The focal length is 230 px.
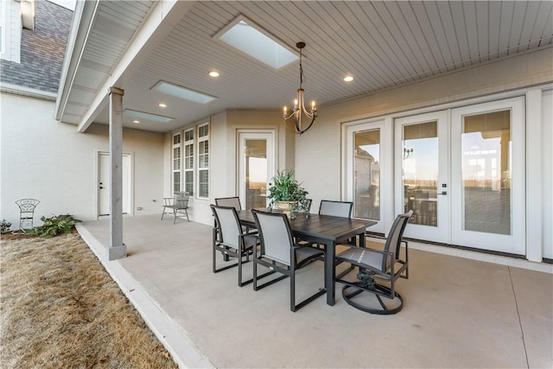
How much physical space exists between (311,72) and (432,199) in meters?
2.87

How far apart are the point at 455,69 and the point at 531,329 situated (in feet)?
10.9

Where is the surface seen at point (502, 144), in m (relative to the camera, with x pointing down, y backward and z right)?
(-0.56, -3.28, 3.21)

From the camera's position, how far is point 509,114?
323 cm

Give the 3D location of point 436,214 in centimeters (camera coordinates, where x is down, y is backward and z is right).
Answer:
(50, -381, 264)

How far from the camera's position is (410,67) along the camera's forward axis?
339 cm

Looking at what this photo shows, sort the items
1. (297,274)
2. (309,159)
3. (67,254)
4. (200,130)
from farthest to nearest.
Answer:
1. (200,130)
2. (309,159)
3. (67,254)
4. (297,274)

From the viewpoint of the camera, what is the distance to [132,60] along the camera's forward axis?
8.79 feet

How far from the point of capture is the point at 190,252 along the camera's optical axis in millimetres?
3576

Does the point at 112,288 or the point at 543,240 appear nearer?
the point at 112,288

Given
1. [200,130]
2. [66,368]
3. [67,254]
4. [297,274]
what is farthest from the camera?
[200,130]

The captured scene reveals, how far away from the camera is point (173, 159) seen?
24.9ft

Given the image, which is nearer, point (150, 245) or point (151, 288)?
point (151, 288)

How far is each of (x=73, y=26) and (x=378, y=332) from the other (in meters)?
4.30

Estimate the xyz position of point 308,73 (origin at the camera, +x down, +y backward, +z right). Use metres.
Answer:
(-1.70, -3.56, 0.49)

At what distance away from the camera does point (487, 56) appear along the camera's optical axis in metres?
3.08

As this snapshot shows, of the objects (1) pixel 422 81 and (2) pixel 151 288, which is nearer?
(2) pixel 151 288

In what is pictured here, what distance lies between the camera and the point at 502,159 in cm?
328

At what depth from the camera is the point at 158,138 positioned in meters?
7.79

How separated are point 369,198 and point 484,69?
8.30 feet

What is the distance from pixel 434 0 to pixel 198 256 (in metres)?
4.01

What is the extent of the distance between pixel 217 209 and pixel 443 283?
2675 millimetres

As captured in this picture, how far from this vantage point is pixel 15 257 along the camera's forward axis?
3.44 meters
